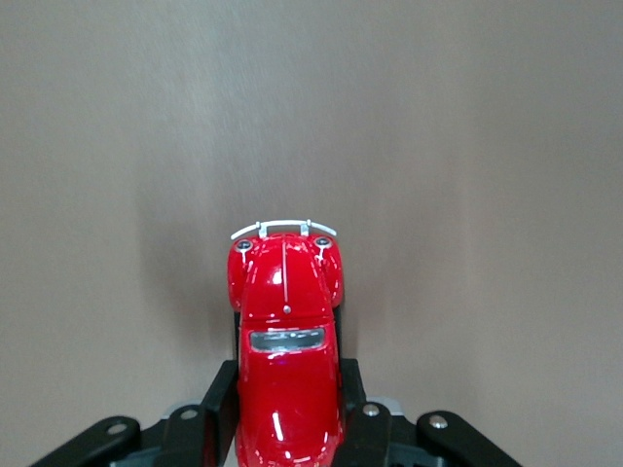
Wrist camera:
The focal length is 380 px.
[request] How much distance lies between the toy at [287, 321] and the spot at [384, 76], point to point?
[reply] 0.115 metres
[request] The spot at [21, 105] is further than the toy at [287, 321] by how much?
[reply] 0.026 metres
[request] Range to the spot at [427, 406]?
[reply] 0.170 metres
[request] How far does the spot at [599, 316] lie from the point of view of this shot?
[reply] 0.177 metres
